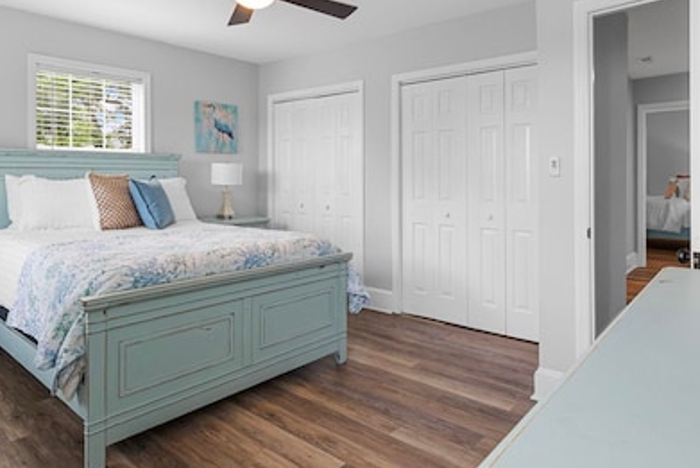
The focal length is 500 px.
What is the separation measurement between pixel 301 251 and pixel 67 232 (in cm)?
163

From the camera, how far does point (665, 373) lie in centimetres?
83

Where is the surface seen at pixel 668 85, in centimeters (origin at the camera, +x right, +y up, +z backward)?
(441, 210, -698)

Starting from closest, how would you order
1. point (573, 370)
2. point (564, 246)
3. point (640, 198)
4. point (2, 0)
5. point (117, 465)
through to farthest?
1. point (573, 370)
2. point (117, 465)
3. point (564, 246)
4. point (2, 0)
5. point (640, 198)

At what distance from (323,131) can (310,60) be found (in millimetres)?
760

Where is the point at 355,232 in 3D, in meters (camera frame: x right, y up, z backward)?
(0.04, 0.04, -4.79)

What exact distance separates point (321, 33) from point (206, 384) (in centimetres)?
306

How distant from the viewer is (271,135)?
533 cm

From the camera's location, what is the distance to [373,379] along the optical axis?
3085 mm

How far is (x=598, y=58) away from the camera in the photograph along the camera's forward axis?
10.5 ft

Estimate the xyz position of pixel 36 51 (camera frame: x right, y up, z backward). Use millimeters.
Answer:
(-2451, 1426, -3589)

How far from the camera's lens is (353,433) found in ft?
8.09

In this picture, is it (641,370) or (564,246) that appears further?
(564,246)

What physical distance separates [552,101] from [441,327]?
2101mm

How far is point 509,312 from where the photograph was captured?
3.92 m

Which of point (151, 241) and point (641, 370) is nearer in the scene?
point (641, 370)

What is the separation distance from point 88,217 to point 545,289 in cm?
306

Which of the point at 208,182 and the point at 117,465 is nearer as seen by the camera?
the point at 117,465

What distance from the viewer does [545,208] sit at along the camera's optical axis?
9.14 ft

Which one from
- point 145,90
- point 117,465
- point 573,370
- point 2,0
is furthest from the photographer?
point 145,90

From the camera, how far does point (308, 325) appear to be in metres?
3.05

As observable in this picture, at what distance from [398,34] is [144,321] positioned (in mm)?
3273

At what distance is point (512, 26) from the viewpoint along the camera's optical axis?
3639 mm
